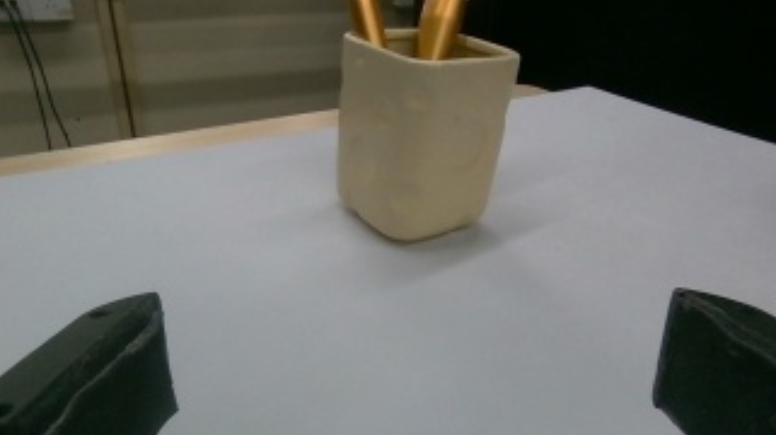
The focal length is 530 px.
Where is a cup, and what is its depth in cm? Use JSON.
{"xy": [421, 107], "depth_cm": 27.0}
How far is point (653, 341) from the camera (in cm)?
26.5
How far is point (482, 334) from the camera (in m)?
0.260
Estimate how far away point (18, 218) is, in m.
0.317
